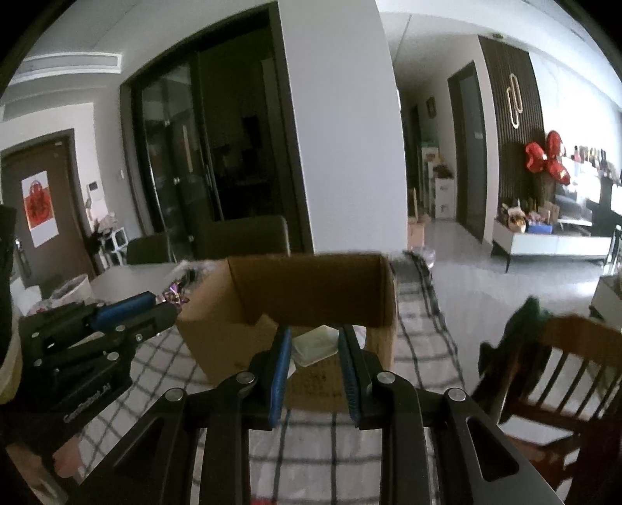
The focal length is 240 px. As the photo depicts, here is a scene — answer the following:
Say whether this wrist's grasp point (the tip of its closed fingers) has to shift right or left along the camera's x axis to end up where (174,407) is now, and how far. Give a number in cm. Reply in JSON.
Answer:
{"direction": "left", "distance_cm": 4.7}

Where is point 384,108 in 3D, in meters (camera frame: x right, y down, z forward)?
(0.382, -0.873, 1.067)

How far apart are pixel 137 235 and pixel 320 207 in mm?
1743

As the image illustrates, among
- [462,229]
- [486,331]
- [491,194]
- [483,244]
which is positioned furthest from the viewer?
[462,229]

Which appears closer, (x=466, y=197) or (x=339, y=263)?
(x=339, y=263)

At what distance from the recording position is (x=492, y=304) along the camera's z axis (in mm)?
1355

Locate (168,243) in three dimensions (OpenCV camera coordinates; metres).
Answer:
(-0.605, -0.100, 0.856)

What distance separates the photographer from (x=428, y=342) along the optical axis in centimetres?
33.4

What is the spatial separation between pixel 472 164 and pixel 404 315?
2979mm

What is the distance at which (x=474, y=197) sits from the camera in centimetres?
243.5

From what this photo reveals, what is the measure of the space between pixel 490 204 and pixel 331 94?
6.364 ft

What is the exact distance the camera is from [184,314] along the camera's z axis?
245 millimetres

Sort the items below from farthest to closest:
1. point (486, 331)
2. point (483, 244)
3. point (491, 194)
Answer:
1. point (483, 244)
2. point (491, 194)
3. point (486, 331)

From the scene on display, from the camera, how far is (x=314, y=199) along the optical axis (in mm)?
1385

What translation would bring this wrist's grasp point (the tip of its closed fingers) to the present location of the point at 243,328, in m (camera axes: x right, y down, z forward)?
(-0.065, 0.018, 0.074)

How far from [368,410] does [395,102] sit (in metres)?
1.43

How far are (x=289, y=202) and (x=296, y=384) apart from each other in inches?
56.84

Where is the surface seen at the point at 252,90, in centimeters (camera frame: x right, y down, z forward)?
(-43.1, -122.9, 128.9)

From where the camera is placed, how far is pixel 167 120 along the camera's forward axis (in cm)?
137.1

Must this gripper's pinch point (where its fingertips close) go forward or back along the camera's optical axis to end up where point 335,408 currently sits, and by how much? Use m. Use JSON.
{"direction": "forward", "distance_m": 0.120}

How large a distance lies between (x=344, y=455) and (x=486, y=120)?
2.74 metres

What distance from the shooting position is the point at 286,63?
1009mm

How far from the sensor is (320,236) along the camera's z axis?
1487 millimetres

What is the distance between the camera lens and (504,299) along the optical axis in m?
1.36

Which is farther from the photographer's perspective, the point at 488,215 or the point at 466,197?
the point at 466,197

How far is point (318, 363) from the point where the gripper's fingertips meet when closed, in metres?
0.09

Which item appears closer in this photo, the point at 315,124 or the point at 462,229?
the point at 315,124
